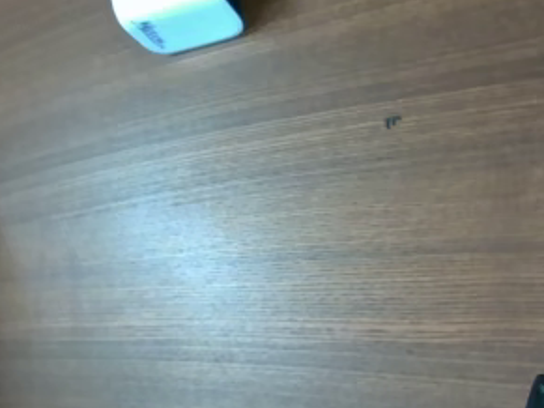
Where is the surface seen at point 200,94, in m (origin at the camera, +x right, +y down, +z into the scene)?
(-0.056, -0.085, 0.467)

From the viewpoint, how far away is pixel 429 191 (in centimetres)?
37.7

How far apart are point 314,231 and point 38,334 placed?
264mm

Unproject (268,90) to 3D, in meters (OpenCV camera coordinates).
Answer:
(-0.003, -0.082, 0.440)

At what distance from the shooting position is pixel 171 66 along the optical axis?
1.587 feet

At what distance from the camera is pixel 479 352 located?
0.352 m

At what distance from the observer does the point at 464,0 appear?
0.385 meters

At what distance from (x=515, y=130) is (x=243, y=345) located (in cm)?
22.0

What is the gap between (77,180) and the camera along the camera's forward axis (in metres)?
0.511

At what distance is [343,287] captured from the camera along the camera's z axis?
0.393 metres

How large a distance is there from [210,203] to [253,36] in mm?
129

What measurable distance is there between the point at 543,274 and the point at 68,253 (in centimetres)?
35.9

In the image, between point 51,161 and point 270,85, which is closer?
point 270,85

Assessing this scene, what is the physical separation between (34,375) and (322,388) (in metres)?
0.258

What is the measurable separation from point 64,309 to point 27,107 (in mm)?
197

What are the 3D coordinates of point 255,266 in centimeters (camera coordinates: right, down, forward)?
(-1.2, 4.3, 42.4)

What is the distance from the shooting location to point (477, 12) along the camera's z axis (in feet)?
1.247

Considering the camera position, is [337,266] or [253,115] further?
[253,115]

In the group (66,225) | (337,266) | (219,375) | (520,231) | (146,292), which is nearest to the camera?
(520,231)

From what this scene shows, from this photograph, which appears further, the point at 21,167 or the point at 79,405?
the point at 21,167

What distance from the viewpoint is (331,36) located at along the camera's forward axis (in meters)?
0.422

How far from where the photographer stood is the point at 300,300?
1.328ft

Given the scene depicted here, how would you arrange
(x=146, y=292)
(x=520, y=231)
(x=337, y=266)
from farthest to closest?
(x=146, y=292), (x=337, y=266), (x=520, y=231)
